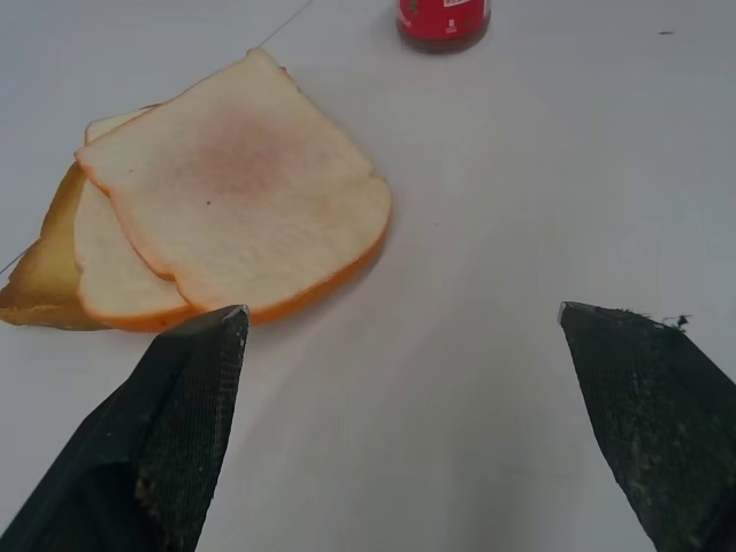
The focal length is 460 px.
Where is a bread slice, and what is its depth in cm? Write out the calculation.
Position in the image: (244, 196)
Opposite edges: (145, 259), (340, 132)
Apparent span = √((340 - 145)² + (259 - 132)²) = 233 px
Real span ≈ 10.2 cm
Depth = focal length · real span / apparent span = 460 · 10.2 / 233 = 20.1 cm
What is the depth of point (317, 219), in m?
0.19
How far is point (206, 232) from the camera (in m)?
0.18
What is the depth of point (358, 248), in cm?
18.3
